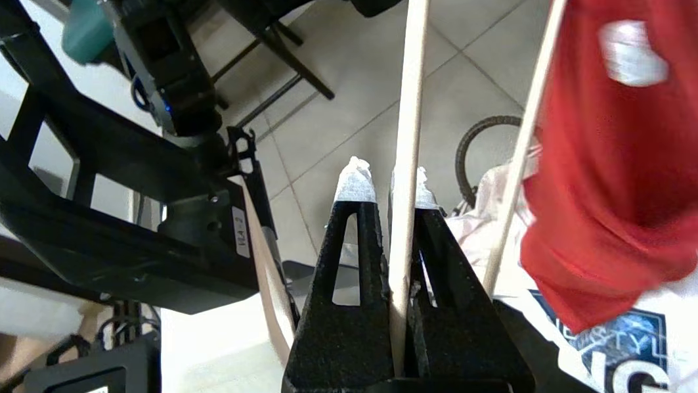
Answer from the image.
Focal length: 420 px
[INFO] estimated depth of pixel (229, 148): 65.5 centimeters
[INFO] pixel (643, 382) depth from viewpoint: 38.9 centimeters
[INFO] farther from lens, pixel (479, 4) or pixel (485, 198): pixel (479, 4)
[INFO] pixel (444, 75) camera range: 118.0 centimeters
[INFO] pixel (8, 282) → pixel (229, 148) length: 102.2 centimeters
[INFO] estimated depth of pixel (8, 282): 121.0 centimeters
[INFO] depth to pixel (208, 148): 60.9 centimeters
